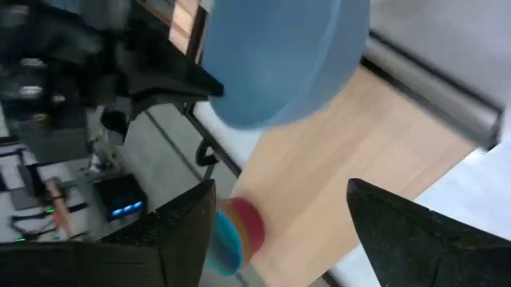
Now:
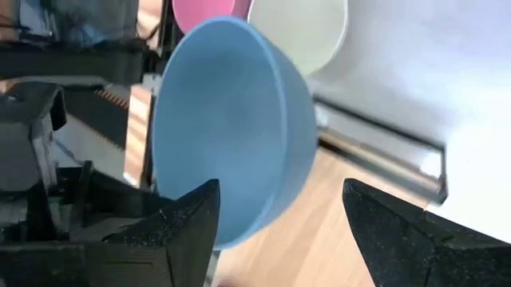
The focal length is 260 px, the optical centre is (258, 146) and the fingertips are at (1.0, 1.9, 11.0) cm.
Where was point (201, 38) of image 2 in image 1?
out of view
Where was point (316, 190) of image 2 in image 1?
[349, 118]
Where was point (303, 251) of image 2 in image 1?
[324, 178]
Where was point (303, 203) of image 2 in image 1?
[332, 129]
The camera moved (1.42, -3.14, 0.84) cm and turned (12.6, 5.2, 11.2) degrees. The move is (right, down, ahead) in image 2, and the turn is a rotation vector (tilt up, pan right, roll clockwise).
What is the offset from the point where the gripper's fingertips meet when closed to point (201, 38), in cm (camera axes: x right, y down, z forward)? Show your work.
In image 1: out of view, so can't triangulate
Estimated depth ≈ 18.2 cm
Right of the camera = (x - centre x) · depth / focal length = (201 - 258) · 18.2 / 260 = -4.0 cm
Down from the camera = (y - centre y) · depth / focal length = (38 - 146) · 18.2 / 260 = -7.6 cm
From the fingertips = (right, down, depth) - fingertips = (-4.0, -7.6, 18.2) - (1.0, 1.9, 11.0) = (-5.0, -9.5, 7.2) cm
Between the fingers? no
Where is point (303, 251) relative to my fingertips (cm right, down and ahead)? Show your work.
In image 1: (324, 178)
Lens distortion: small
Without the rotation = (324, 178) rotated by (-12.6, -5.2, -11.2) degrees = (313, 225)
Shift in y = 225 - 251 = -26 px
Pixels from centre = 225 - 146 = 79 px
Depth = (focal length · move down - pixels from centre · move ahead) / shift = (260 · (-3.14) - 79 · 0.84) / (-26) = (-816.4 - 66.36) / (-26) = -882.76 / (-26) = 34.0 cm
Right of the camera = (x - centre x) · depth / focal length = (303 - 258) · 34.0 / 260 = 5.9 cm
Down from the camera = (y - centre y) · depth / focal length = (251 - 146) · 34.0 / 260 = 13.7 cm
From the fingertips = (right, down, depth) - fingertips = (5.9, 13.7, 34.0) - (1.0, 1.9, 11.0) = (4.9, 11.8, 23.0) cm
Between the fingers? no
